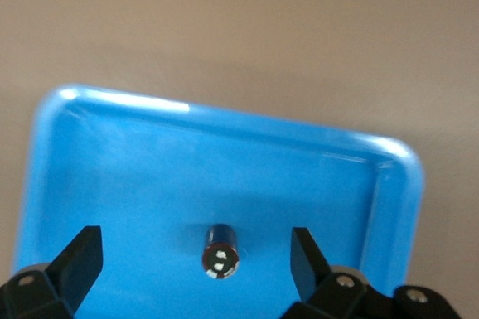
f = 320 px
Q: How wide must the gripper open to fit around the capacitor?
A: 26 mm, roughly.
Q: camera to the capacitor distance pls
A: I'd estimate 253 mm.
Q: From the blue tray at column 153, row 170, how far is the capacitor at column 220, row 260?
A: 101 mm or so.
